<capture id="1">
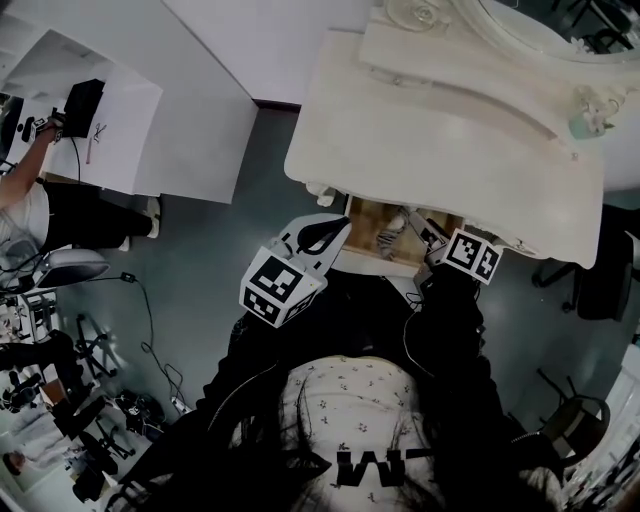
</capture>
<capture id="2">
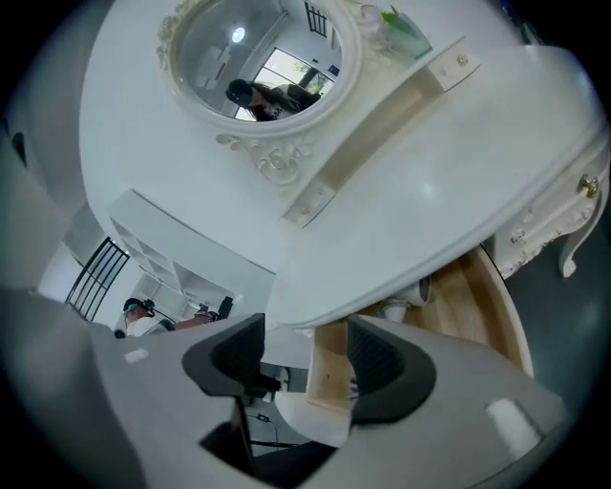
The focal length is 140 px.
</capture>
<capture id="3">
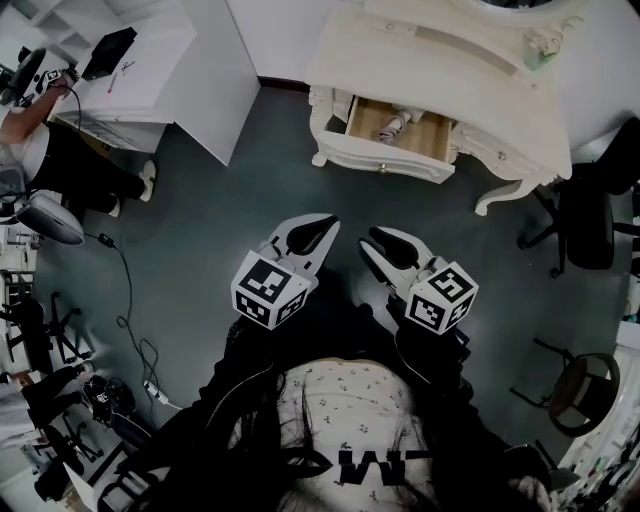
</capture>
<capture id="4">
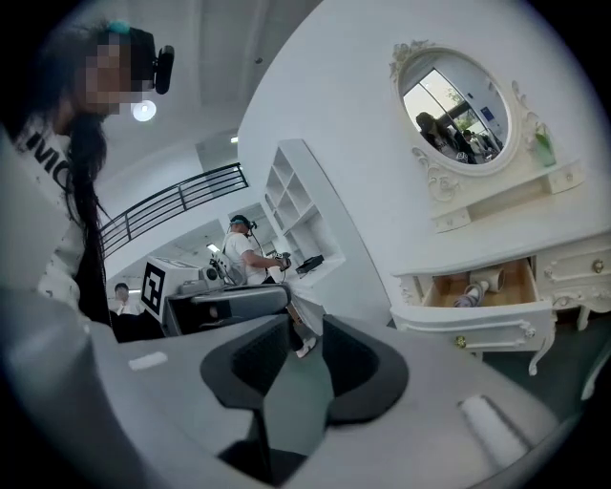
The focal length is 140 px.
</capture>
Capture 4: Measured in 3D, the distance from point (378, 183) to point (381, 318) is 1045 millimetres.
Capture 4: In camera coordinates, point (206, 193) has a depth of 2720 millimetres.
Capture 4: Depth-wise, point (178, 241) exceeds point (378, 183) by 1604 millimetres.
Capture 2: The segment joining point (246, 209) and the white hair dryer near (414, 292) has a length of 656 millimetres.
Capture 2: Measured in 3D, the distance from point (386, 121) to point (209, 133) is 559 millimetres.
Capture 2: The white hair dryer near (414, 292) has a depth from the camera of 161 millimetres.
